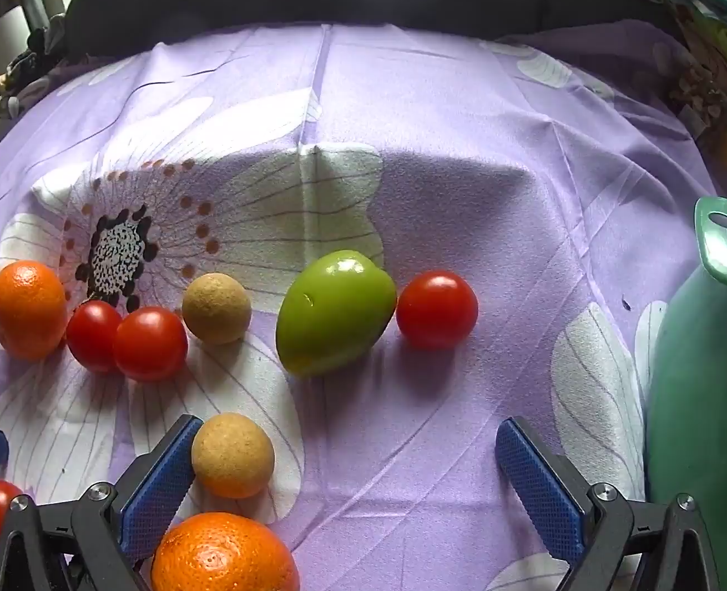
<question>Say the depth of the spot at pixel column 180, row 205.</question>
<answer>about 13 cm</answer>
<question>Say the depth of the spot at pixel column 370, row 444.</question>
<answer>about 10 cm</answer>
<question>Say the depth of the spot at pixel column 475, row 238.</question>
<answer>about 13 cm</answer>
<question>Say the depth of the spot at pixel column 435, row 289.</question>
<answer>about 11 cm</answer>
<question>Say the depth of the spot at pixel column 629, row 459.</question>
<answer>about 7 cm</answer>
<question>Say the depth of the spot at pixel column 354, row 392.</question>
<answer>about 11 cm</answer>
